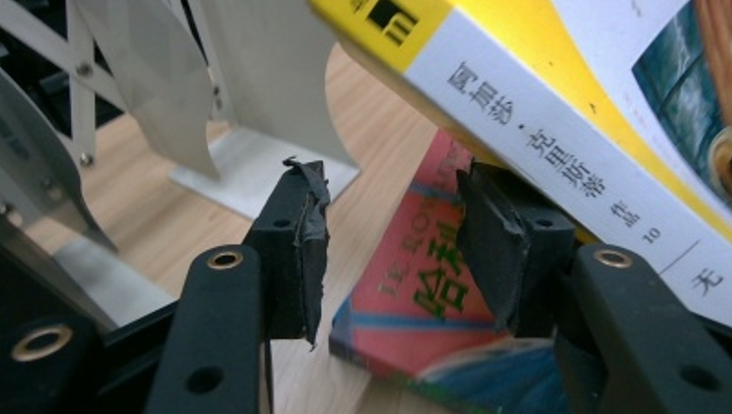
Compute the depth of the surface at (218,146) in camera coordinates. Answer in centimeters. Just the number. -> 34.3
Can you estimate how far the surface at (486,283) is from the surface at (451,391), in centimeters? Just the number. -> 7.5
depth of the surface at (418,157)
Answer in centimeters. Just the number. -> 33.0
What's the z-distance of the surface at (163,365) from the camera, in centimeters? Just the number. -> 5.2
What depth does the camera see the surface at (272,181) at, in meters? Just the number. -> 0.309
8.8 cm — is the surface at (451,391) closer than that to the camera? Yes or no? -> No.
